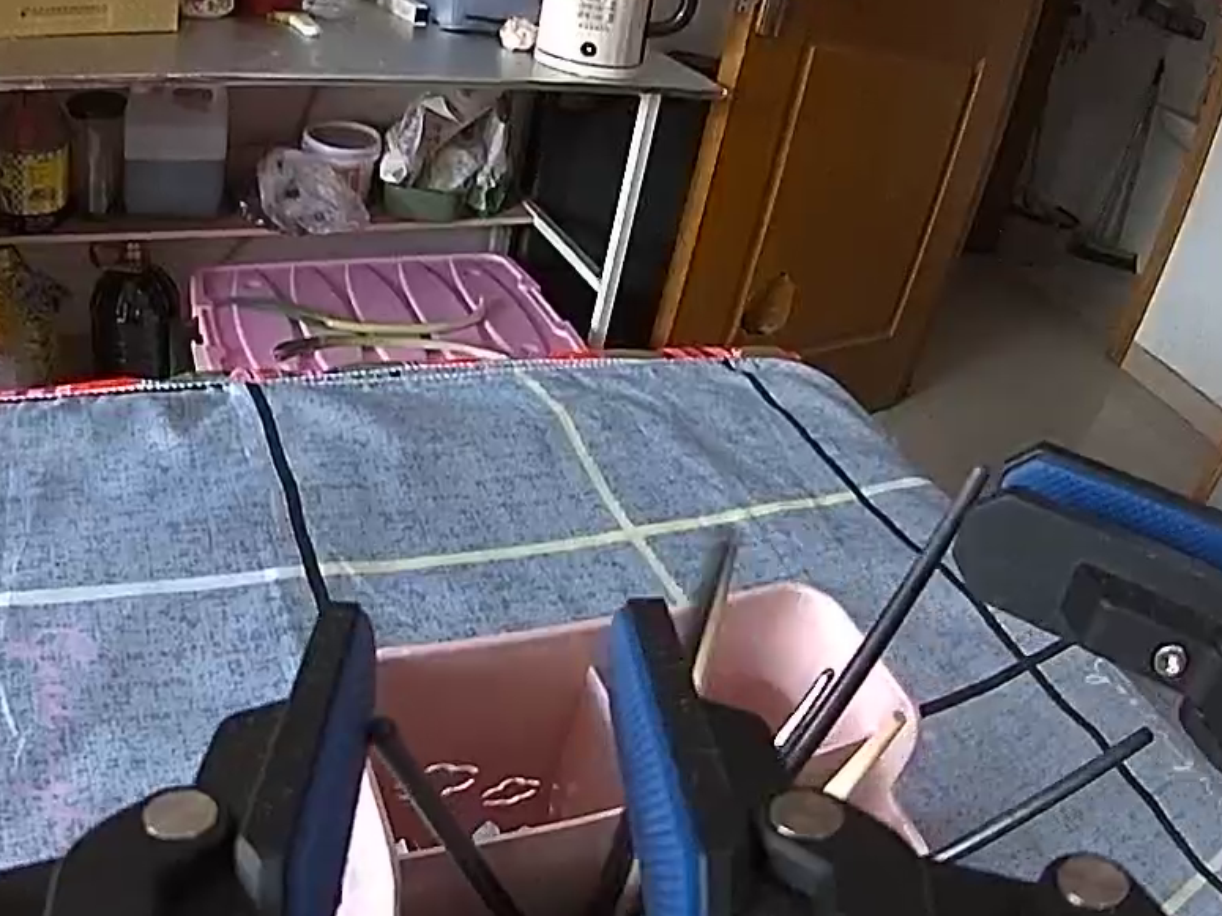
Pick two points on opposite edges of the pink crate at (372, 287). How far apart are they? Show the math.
Physical span ≈ 53.5 cm
Edges: (194, 324), (545, 298)
Apparent span = sqrt((545 - 194)^2 + (324 - 298)^2) = 352 px
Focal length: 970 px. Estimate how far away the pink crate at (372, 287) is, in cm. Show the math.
Depth = focal length * physical span / apparent span = 970 * 53.5 / 352 = 147.4 cm
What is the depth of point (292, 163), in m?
1.47
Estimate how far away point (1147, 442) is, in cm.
219.4
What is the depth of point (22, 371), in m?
1.36
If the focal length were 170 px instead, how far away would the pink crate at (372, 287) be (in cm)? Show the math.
Depth = focal length * physical span / apparent span = 170 * 53.5 / 352 = 25.8 cm
